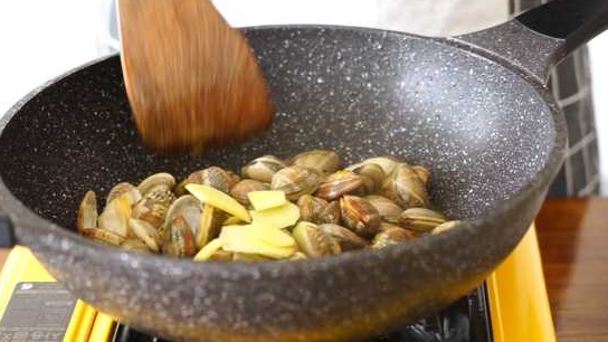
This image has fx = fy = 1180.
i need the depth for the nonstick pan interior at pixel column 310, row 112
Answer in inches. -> 30.3
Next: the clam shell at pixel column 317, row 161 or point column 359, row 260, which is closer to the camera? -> point column 359, row 260
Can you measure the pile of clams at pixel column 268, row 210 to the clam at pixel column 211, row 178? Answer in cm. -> 5.8
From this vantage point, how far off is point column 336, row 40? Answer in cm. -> 74.1
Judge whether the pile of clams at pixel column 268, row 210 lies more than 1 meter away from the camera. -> no
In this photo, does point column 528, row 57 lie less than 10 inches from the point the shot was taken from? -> no
